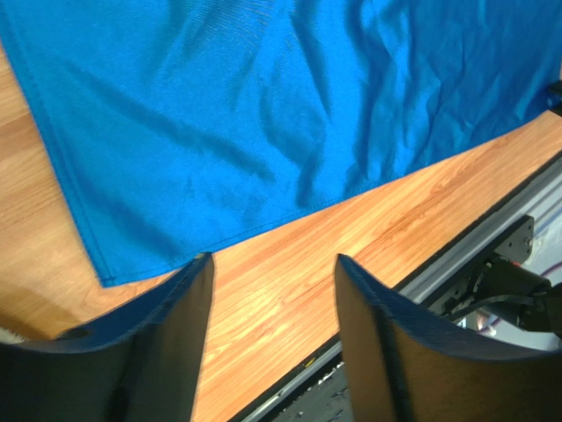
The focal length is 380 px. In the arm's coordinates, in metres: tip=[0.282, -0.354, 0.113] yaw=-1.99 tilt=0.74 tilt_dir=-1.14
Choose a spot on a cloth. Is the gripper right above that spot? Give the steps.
Cloth: pixel (230, 110)
Where the gripper would land: (188, 197)
Error right in the picture ≈ 0.028 m
Error up in the picture ≈ 0.050 m
Picture right, in the arm's axes = (cos(yaw), sin(yaw)) = (cos(-1.99), sin(-1.99)) = (-0.407, -0.913)
Picture up, in the arm's axes = (-sin(yaw), cos(yaw)) = (0.913, -0.407)
Move = error right × picture right + error up × picture up = 0.028 × (-0.407, -0.913) + 0.050 × (0.913, -0.407) = (0.034, -0.046) m
Target = tip + move = (0.282, -0.354) + (0.034, -0.046) = (0.316, -0.400) m
Distance to move = √(0.034² + (-0.046)²) = 0.057 m
Lined up (within 0.02 m)? 0.057 ≥ 0.02, so no
